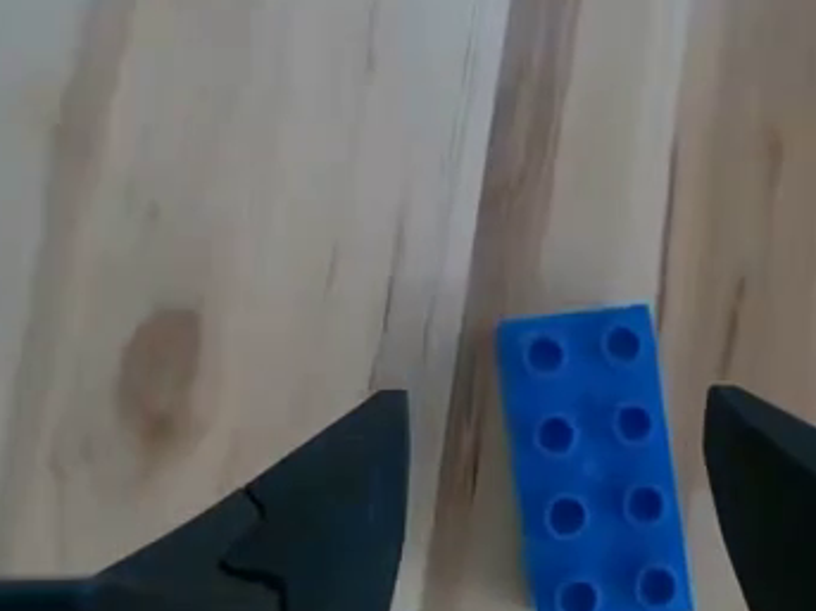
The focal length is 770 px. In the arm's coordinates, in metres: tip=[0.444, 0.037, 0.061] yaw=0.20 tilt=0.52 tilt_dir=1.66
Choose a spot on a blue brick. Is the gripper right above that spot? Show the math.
Blue brick: pixel (595, 469)
Going straight down, the gripper lands at: (527, 413)
Offset right in the picture ≈ 0.014 m
Offset up in the picture ≈ -0.012 m
Picture right, in the arm's axes = (cos(yaw), sin(yaw)) = (cos(0.20), sin(0.20)) = (0.980, 0.199)
Picture up, in the arm's axes = (-sin(yaw), cos(yaw)) = (-0.199, 0.980)
Move = offset right × picture right + offset up × picture up = 0.014 × (0.980, 0.199) + (-0.012) × (-0.199, 0.980) = (0.016, -0.009) m
Target = tip + move = (0.444, 0.037) + (0.016, -0.009) = (0.460, 0.028) m
Distance to move = √(0.016² + (-0.009)²) = 0.018 m
Lined up (within 0.02 m)? 0.018 < 0.02, so yes
